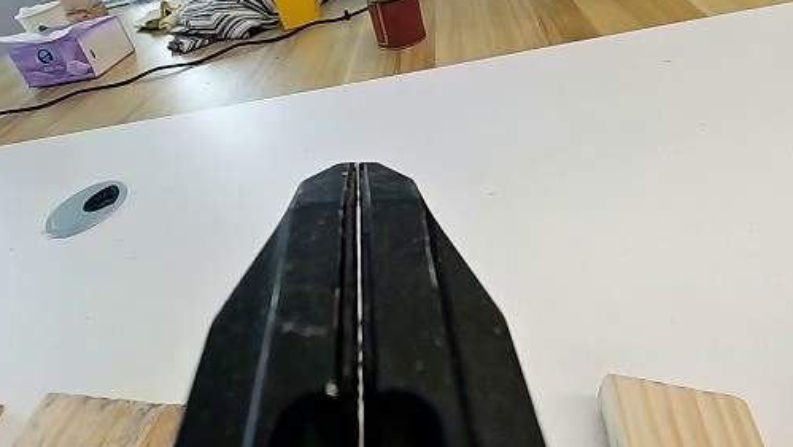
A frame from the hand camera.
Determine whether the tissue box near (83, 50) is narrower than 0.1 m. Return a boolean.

True

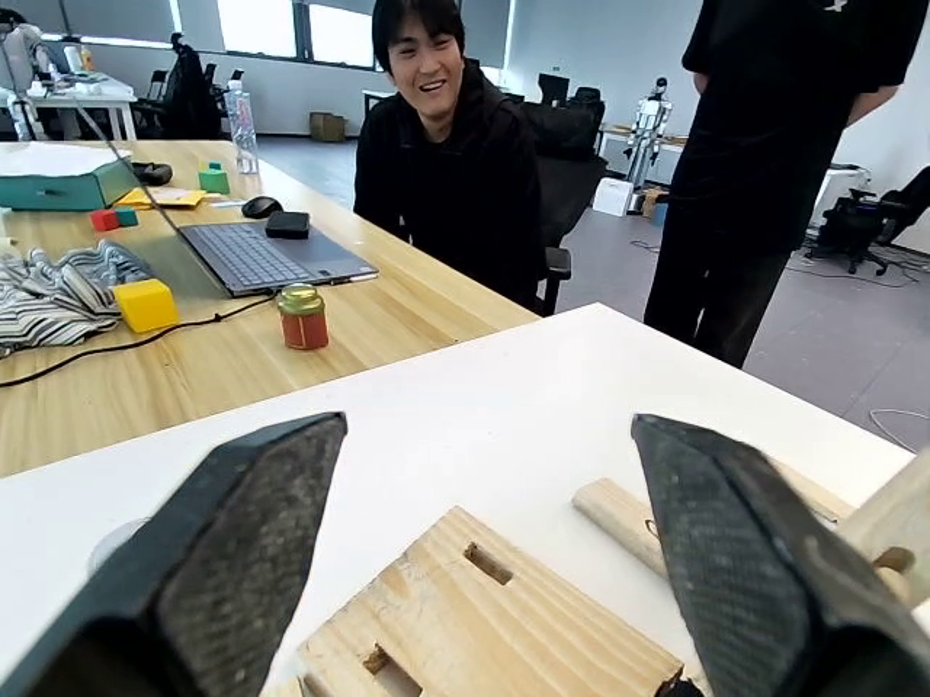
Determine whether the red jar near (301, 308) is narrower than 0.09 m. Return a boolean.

True

